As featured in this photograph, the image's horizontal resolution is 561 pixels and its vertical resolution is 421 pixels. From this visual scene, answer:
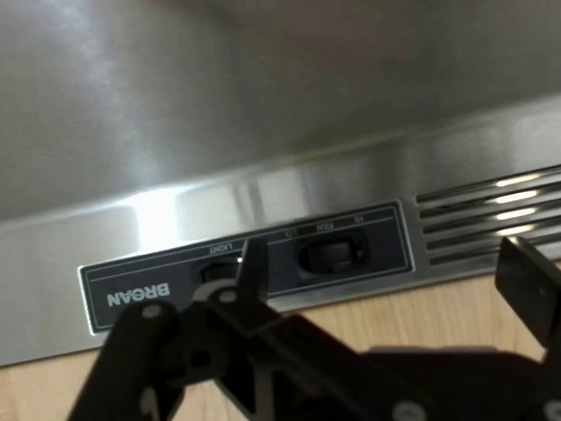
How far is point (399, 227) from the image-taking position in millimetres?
175

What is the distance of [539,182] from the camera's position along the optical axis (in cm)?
16.6

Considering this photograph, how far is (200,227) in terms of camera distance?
0.620 feet

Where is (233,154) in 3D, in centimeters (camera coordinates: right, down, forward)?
(-1.9, -2.3, 17.3)

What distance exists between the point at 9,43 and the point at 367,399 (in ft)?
0.381

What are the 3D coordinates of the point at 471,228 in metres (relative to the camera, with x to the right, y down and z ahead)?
(0.078, 0.007, 0.171)

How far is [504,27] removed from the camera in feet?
0.410

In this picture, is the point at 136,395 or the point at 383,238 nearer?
the point at 136,395

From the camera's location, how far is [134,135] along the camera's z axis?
15.2cm

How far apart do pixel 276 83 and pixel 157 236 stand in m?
0.094

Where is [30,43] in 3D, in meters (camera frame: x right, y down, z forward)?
(-0.062, -0.042, 0.111)

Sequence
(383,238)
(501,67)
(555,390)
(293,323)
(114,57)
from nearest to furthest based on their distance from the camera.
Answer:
(555,390), (293,323), (114,57), (501,67), (383,238)

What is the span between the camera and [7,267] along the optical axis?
20.5 cm

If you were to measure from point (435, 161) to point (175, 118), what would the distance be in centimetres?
10.2

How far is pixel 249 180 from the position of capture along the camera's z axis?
0.606 feet

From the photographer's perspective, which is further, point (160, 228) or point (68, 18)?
point (160, 228)

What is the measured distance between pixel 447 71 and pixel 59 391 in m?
0.214

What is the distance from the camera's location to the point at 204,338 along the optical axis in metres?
0.113

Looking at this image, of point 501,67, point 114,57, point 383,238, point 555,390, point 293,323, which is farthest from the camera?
point 383,238

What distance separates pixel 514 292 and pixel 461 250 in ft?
0.102

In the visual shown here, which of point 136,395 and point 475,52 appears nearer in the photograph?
point 136,395

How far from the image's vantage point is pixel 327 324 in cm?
18.4

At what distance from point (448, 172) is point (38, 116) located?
147 millimetres
